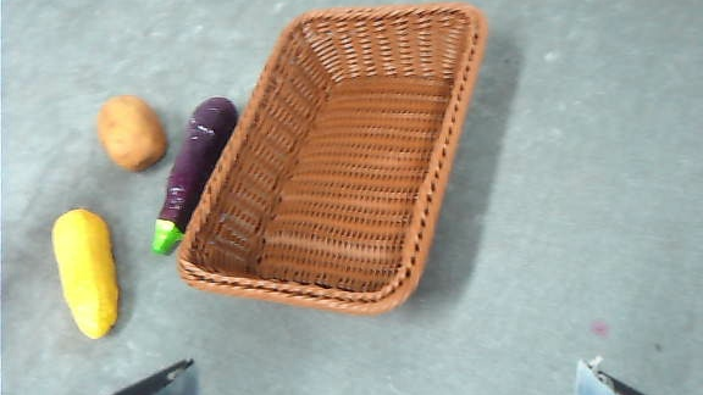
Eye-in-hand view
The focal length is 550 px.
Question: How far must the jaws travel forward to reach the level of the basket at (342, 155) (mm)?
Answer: 391

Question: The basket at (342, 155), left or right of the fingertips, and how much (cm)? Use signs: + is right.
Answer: -5

